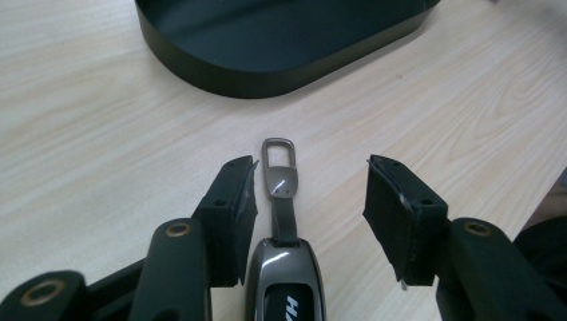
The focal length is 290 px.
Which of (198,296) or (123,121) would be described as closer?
(198,296)

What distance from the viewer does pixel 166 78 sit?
197 mm

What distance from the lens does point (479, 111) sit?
258mm

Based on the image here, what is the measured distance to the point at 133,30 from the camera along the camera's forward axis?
0.674ft

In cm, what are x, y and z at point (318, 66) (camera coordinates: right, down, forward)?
(2.5, -6.8, 20.7)

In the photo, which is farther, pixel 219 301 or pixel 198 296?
pixel 219 301

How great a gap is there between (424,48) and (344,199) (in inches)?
7.20

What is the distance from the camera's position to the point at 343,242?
181mm

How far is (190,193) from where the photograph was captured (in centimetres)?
17.1

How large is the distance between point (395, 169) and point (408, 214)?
21 millimetres

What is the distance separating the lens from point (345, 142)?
8.31 inches

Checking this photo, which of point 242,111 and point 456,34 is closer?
point 242,111

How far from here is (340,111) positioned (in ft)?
0.726

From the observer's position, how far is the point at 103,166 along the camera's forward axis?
0.165m

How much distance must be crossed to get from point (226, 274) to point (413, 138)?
197mm

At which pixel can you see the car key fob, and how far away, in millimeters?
[281, 268], 147 millimeters

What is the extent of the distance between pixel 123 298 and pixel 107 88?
0.162m

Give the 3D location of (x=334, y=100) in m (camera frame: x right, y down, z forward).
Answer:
(0.039, -0.046, 0.224)
